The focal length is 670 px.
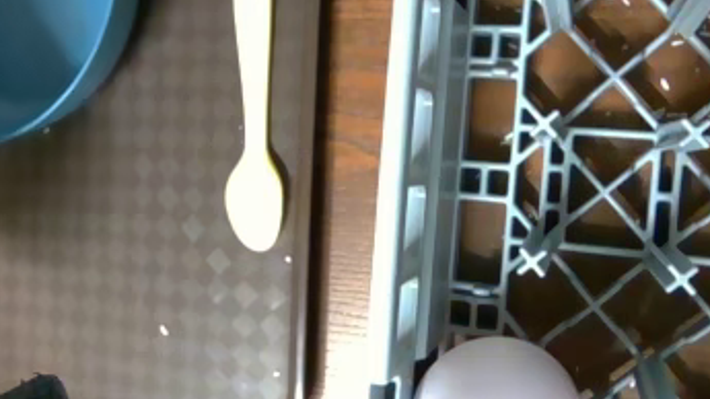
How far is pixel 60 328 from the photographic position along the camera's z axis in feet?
1.418

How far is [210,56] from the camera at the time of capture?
388 millimetres

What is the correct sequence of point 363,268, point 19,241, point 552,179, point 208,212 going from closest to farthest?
point 552,179 → point 363,268 → point 208,212 → point 19,241

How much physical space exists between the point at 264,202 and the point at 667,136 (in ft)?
0.689

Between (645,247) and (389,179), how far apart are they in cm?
13.4

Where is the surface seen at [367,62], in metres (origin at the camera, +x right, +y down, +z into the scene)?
(0.007, -0.074, 0.359)

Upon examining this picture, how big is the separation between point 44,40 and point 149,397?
0.232 meters

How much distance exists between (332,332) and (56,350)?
7.40 inches

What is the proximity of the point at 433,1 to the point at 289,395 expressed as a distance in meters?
0.230

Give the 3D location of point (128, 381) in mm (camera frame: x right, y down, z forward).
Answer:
(-138, 111, 417)

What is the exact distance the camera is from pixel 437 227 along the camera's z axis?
1.018 feet

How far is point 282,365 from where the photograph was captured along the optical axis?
0.382 meters

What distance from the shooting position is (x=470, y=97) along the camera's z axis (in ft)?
1.091

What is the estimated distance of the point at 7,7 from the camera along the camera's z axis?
0.434 m

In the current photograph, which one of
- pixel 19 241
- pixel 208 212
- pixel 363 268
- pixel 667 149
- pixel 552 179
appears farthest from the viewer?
pixel 19 241

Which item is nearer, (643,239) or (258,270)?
(643,239)

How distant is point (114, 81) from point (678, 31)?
1.036 ft

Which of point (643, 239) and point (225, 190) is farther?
point (225, 190)

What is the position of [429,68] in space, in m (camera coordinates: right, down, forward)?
(0.031, -0.054, 0.274)

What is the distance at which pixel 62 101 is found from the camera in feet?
1.234

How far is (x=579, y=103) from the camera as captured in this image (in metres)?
0.316

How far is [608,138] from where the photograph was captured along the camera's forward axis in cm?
31.4
